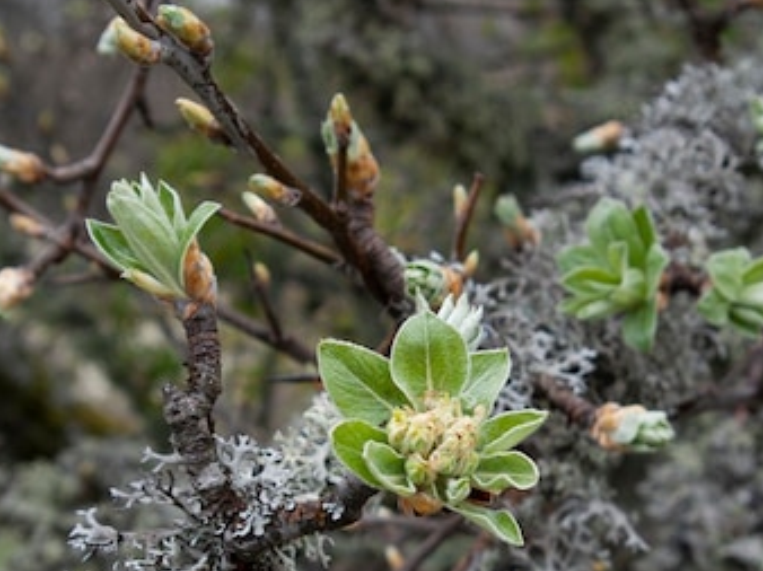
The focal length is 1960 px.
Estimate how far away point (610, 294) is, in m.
0.439
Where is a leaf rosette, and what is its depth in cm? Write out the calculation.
Pixel: (432, 418)
Edge pixels: (332, 339), (520, 542)
Size in pixels = sqrt((520 - 332)**2 + (542 - 339)**2) = 277 px
Actual size ~ 4.9 cm
Distance from the camera = focal length * actual size / size in pixels = 1960 * 4.9 / 277 = 34.7 cm
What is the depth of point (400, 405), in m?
0.356
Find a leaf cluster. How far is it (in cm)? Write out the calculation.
Pixel: (617, 271)
Edge pixels: (608, 197), (630, 346)
Size in pixels = sqrt((630 - 608)**2 + (346 - 197)**2) = 151 px
Actual size ~ 3.4 cm
Distance from the camera = focal length * actual size / size in pixels = 1960 * 3.4 / 151 = 44.1 cm
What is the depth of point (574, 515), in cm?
46.1
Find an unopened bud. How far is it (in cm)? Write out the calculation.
Pixel: (630, 429)
Edge pixels: (592, 425), (673, 434)
Size in pixels = sqrt((673 - 592)**2 + (434 - 425)**2) = 81 px
Actual size ~ 1.6 cm
Distance from the camera = focal length * actual size / size in pixels = 1960 * 1.6 / 81 = 38.7 cm
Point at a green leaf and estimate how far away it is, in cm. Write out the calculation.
Pixel: (357, 380)
Edge pixels: (319, 346), (389, 411)
Size in pixels = sqrt((389 - 319)**2 + (411 - 346)**2) = 96 px
Actual size ~ 1.7 cm
Distance from the camera = focal length * actual size / size in pixels = 1960 * 1.7 / 96 = 34.7 cm
